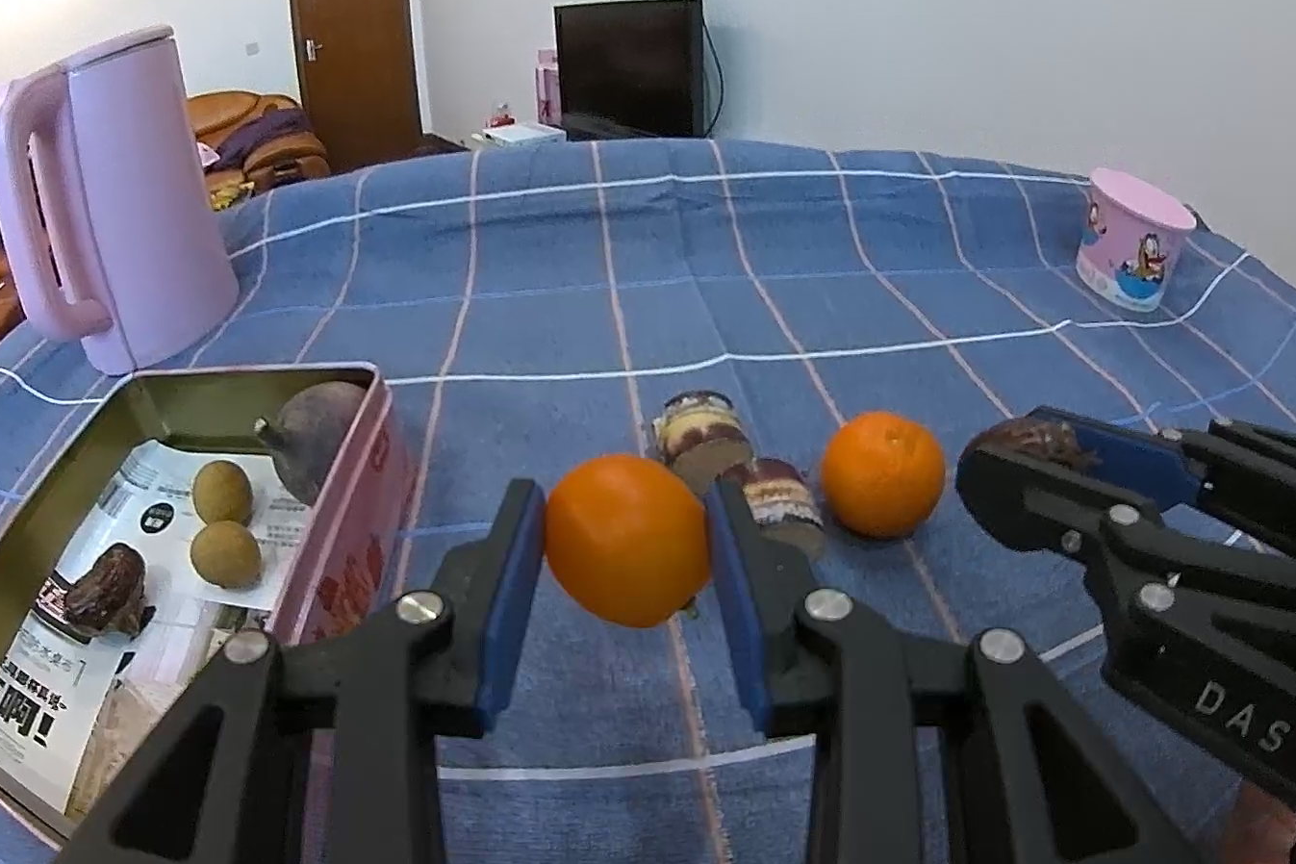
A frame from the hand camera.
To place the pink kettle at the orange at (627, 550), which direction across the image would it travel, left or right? right
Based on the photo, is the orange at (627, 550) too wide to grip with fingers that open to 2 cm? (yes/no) Yes
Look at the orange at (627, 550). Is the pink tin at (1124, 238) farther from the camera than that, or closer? farther
